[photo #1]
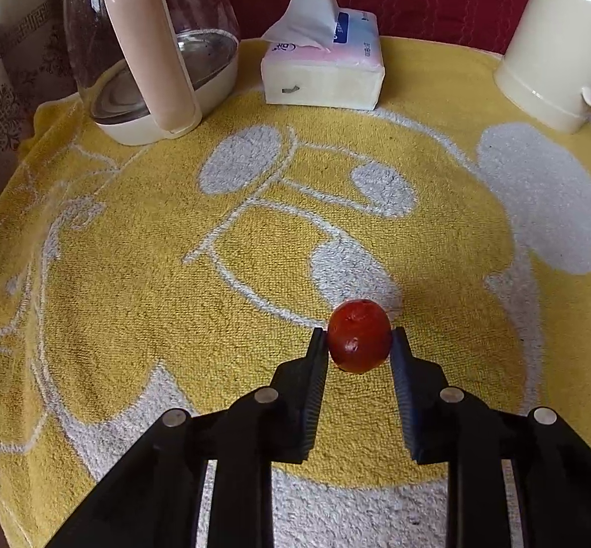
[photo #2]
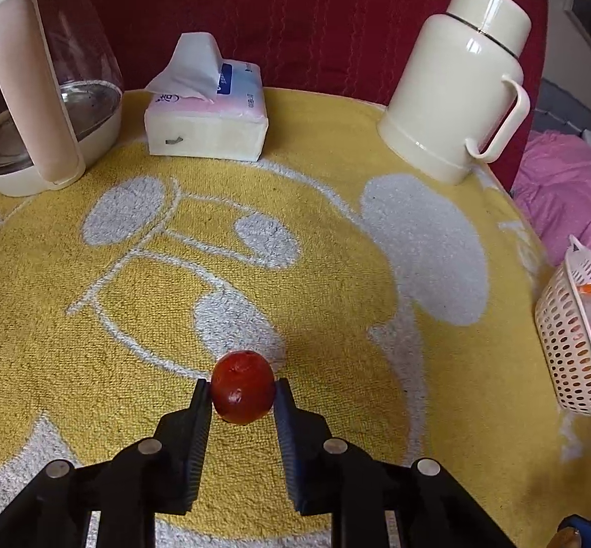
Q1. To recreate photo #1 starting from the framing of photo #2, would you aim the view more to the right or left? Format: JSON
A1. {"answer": "left"}

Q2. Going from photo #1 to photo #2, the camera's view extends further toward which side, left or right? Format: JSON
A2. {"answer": "right"}

